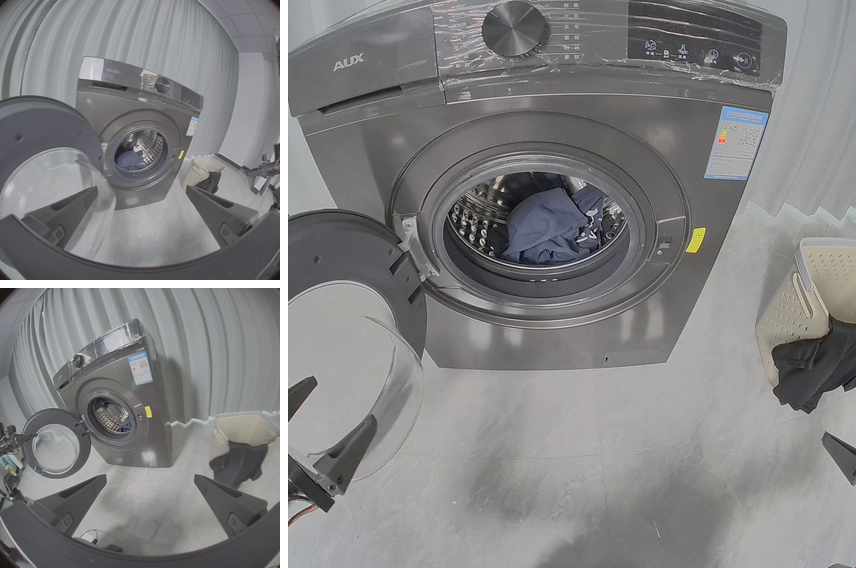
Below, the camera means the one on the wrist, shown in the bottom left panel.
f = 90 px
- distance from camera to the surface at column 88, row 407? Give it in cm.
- roughly 49.9 centimeters
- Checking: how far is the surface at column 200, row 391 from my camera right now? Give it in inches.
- roughly 30.7 inches
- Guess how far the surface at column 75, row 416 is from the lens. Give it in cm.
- roughly 52.2 centimeters
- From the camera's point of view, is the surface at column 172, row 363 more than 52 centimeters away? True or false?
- true
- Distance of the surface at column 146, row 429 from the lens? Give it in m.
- roughly 0.475 meters
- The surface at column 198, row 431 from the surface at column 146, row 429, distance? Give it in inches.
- roughly 26.6 inches
